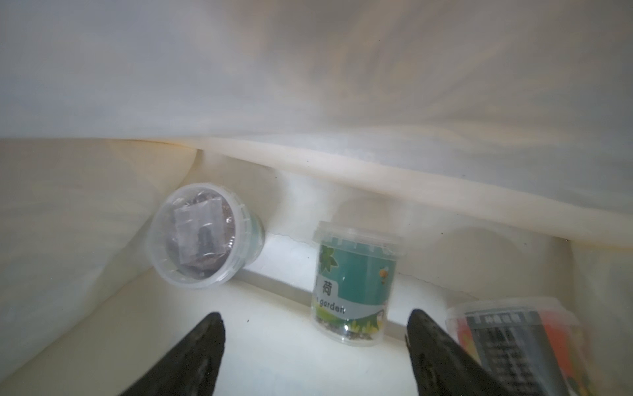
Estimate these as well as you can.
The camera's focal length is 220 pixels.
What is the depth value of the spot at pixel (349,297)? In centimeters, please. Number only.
15.0
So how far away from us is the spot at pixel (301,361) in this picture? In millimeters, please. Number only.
179
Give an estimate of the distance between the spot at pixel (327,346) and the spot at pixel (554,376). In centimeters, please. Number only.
13.5
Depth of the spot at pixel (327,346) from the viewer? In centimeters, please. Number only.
18.1
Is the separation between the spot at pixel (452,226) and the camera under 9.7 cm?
no
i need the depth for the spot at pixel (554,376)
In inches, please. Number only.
4.6
